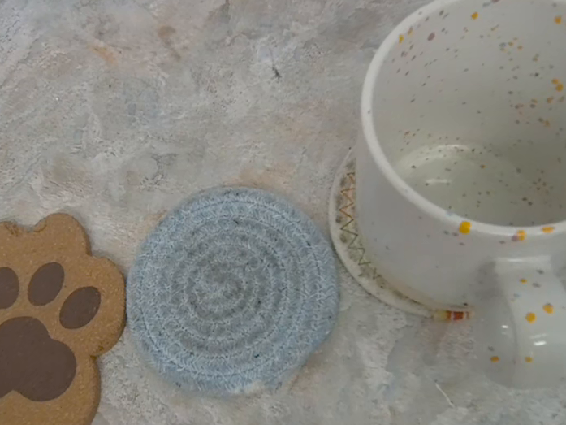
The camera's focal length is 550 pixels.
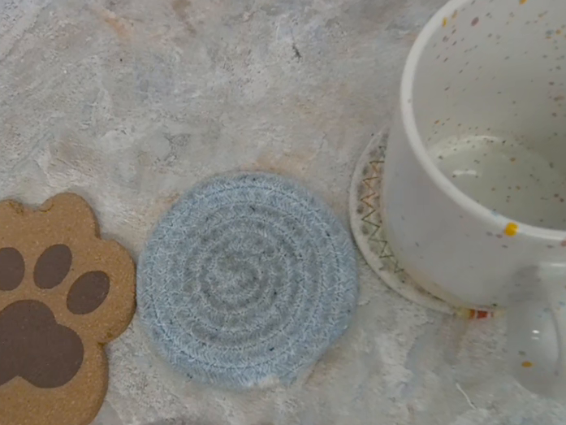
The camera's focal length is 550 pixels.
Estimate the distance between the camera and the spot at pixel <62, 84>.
about 12.9 inches
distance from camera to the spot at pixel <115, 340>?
about 10.3 inches
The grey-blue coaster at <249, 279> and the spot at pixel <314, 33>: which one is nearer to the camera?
the grey-blue coaster at <249, 279>
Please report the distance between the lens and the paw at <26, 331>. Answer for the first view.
about 10.7 inches
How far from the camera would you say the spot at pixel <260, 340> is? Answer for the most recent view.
about 9.9 inches
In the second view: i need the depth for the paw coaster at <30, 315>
about 10.4 inches
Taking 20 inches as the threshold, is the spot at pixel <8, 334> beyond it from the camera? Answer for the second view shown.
no
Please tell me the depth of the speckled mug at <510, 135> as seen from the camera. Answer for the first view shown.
about 10.4 inches
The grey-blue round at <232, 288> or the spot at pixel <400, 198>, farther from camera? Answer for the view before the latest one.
the grey-blue round at <232, 288>
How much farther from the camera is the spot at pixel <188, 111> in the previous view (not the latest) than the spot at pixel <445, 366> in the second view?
3.1 inches
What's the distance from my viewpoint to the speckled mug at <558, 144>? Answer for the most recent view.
about 10.1 inches
